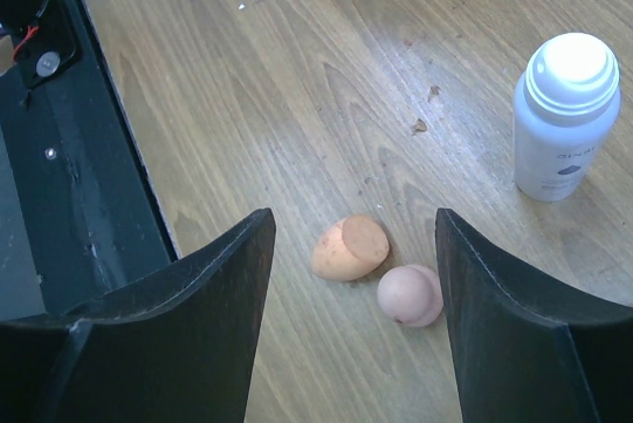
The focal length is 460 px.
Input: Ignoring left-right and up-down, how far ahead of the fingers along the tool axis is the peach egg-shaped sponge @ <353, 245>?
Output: about 0.066 m
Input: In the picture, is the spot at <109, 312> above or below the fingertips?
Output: below
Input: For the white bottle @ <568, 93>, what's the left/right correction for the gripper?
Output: 0.078 m to the right
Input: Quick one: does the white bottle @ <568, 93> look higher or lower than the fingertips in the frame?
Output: higher
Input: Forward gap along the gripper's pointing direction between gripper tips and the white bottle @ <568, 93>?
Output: about 0.044 m
